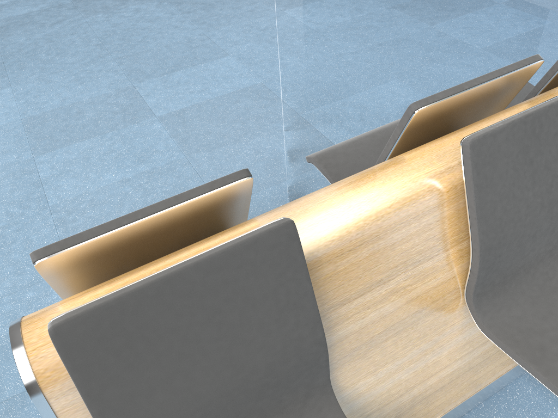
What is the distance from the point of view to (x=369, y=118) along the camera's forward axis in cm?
283

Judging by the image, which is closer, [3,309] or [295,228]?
[295,228]

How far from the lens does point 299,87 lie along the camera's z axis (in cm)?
315

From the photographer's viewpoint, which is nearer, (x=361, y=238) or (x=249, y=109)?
(x=361, y=238)

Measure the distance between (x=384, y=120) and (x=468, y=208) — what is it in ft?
5.50

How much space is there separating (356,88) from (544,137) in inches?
77.1

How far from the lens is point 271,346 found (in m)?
1.03

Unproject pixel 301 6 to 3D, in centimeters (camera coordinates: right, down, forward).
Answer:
(20, -175, 417)

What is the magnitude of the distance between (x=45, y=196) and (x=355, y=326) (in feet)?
6.30

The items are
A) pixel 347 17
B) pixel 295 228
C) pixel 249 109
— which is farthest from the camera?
pixel 347 17

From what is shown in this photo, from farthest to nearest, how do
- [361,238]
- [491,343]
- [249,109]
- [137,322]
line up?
[249,109], [491,343], [361,238], [137,322]

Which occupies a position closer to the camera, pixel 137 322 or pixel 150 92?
pixel 137 322

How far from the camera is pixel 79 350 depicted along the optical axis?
0.85 m

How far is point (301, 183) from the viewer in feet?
8.00

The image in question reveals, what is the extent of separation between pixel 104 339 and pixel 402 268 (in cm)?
73

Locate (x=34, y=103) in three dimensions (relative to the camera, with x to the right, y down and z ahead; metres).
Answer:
(-1.63, -0.70, 3.21)

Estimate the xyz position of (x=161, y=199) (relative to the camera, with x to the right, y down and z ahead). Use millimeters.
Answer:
(-590, -48, 2419)

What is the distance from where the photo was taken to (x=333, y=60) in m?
3.40

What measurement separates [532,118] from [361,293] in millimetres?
607

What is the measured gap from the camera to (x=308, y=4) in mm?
4191

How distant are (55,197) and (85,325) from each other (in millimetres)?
1848

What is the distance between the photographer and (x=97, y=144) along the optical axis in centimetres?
281

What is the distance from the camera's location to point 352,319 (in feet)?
3.97
